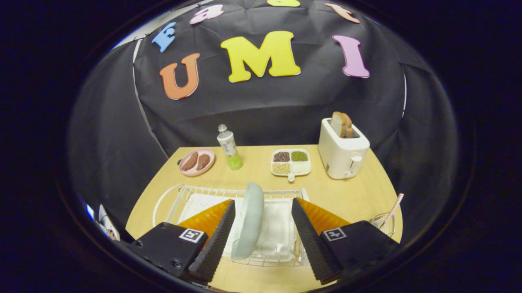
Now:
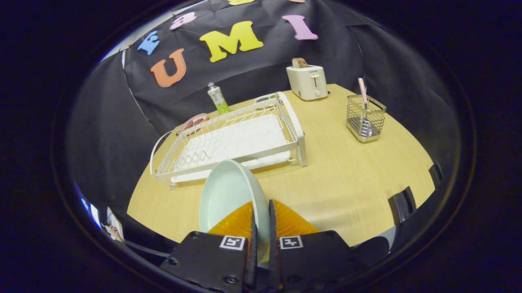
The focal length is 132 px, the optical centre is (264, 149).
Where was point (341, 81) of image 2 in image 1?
[371, 134]
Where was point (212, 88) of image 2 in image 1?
[223, 135]
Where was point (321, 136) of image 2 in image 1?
hidden
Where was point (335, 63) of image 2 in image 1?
[374, 111]
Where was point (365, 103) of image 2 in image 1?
[382, 219]
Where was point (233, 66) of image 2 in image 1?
[256, 95]
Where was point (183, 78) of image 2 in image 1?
[193, 94]
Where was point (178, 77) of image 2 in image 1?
[188, 91]
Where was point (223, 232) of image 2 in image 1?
on the gripper
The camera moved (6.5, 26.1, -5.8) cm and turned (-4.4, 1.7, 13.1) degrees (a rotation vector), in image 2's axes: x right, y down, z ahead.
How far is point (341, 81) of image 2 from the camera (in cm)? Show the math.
Match in image 1: (371, 134)
Lens distortion: too large to triangulate
Estimated depth ~ 71.5 cm
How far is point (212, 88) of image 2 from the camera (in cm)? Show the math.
Match in image 1: (223, 135)
Lens distortion: too large to triangulate
Estimated depth ~ 51.1 cm
